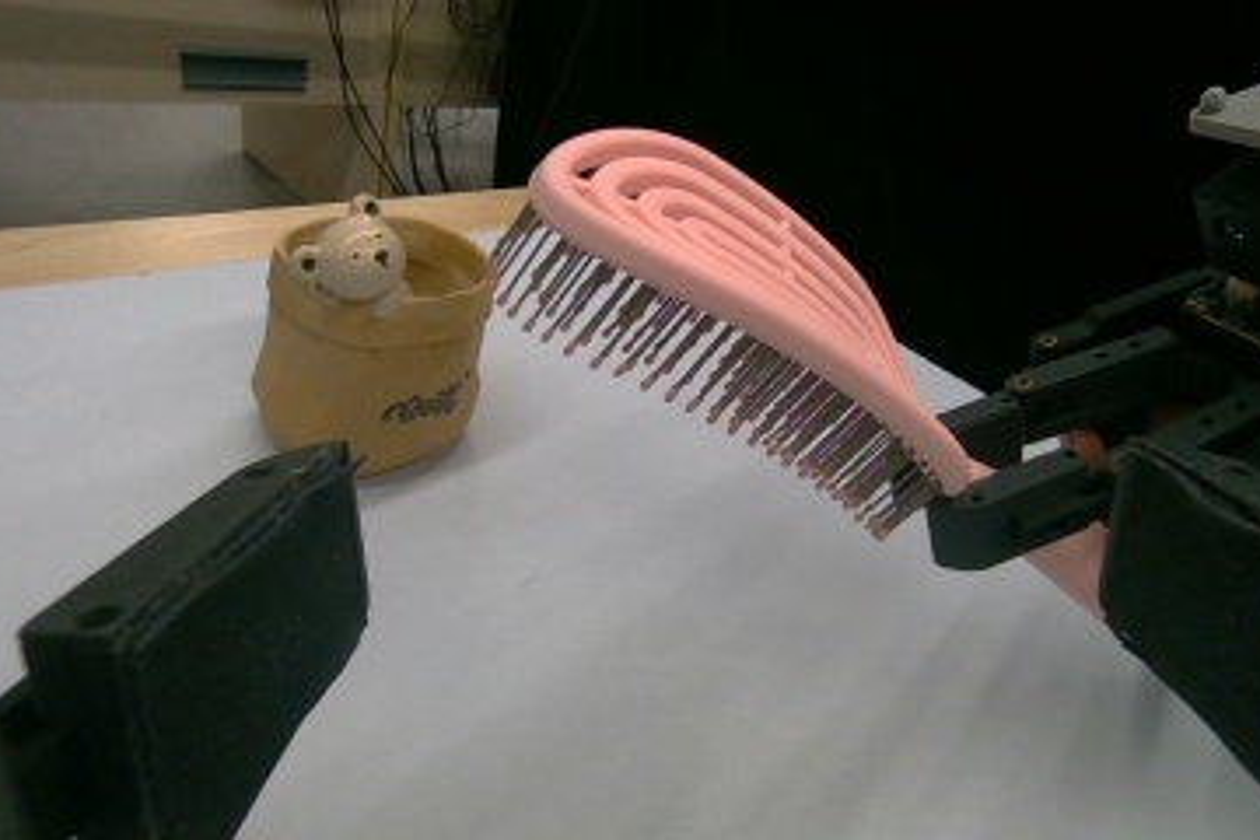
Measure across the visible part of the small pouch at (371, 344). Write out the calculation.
Real size: about 7.5 cm
Endpoints: (266, 331), (477, 358)
Size in pixels = sqrt((477 - 266)^2 + (358 - 331)^2) = 213 px
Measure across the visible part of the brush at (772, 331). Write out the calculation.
Real size: about 10.1 cm
Endpoints: (531, 189), (953, 438)
Size in pixels = sqrt((953 - 531)^2 + (438 - 189)^2) = 490 px
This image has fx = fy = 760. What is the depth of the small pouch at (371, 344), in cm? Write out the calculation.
Distance = focal length * real size / size in pixels = 760 * 7.5 / 213 = 26.8 cm
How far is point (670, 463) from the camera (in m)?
0.354
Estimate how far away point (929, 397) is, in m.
0.484
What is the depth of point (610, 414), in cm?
37.4
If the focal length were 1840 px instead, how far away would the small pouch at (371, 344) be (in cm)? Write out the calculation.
Distance = focal length * real size / size in pixels = 1840 * 7.5 / 213 = 64.8 cm
